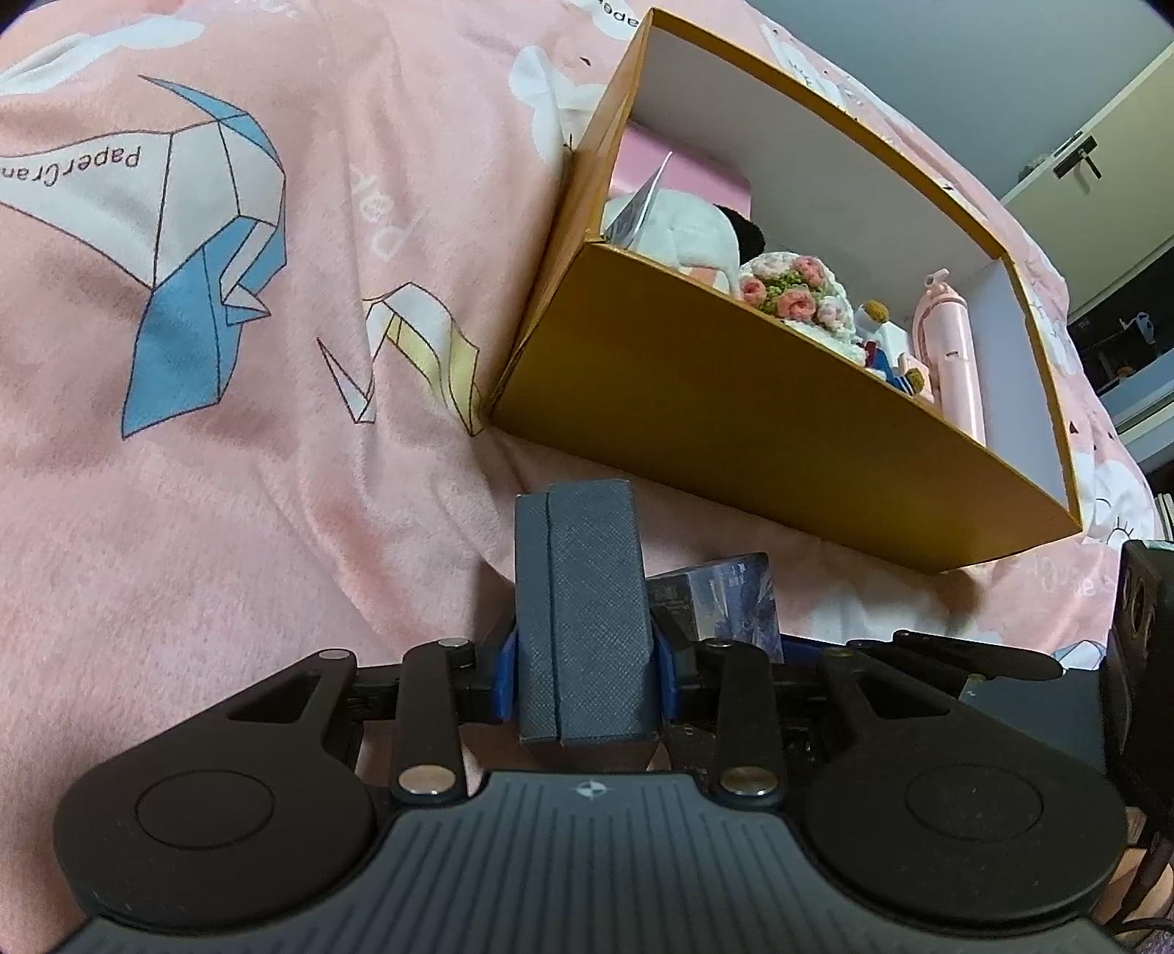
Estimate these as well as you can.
How far does the camera sit from the textured grey box?
About 127 mm.

How far should the jaws open to grab the textured grey box?
31 mm, roughly.

